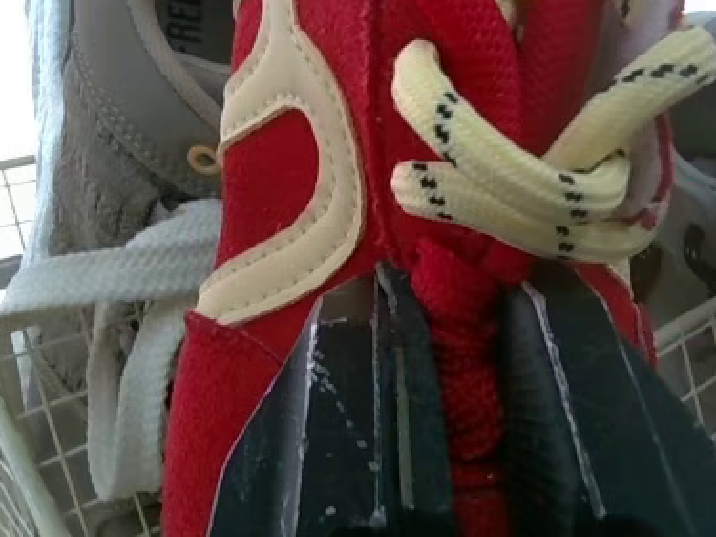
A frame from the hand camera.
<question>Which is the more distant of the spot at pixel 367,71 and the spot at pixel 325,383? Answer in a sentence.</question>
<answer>Between the spot at pixel 367,71 and the spot at pixel 325,383, the more distant from the lens is the spot at pixel 367,71.</answer>
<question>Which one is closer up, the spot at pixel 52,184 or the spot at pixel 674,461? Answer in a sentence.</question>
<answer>Of the spot at pixel 52,184 and the spot at pixel 674,461, the camera is closer to the spot at pixel 674,461.</answer>
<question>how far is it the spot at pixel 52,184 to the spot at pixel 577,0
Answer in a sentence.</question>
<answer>The distance from the spot at pixel 52,184 to the spot at pixel 577,0 is 12.1 cm.</answer>
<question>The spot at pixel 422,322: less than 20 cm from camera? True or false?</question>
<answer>true</answer>
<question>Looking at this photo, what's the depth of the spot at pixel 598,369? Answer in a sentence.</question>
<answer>Looking through the camera, the spot at pixel 598,369 is about 6.6 cm away.</answer>
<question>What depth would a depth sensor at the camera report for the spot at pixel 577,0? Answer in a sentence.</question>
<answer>From the look of it, the spot at pixel 577,0 is 8.1 cm from the camera.</answer>
